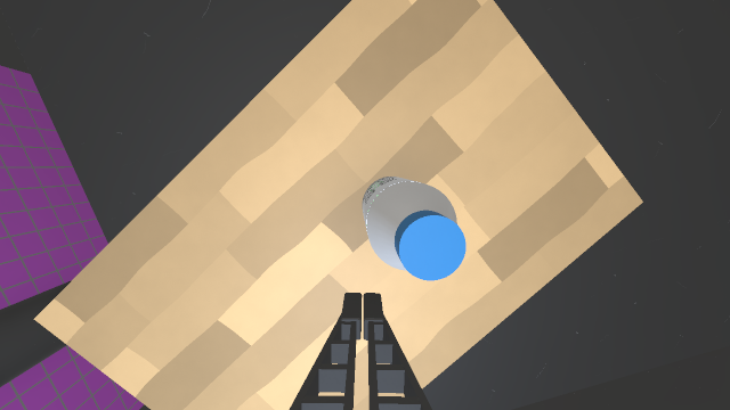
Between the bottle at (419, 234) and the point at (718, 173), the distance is three hundred fifty millimetres.
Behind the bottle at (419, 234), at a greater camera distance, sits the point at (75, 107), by one hundred six millimetres.
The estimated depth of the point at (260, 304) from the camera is two hundred fifty-three millimetres.
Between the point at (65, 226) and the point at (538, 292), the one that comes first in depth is the point at (538, 292).
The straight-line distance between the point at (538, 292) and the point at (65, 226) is six hundred ninety-seven millimetres.
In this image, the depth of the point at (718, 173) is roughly two hundred fifty-seven millimetres.
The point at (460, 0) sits two hundred twenty-two millimetres from the camera.
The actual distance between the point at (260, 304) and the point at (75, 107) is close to two hundred twenty-nine millimetres.
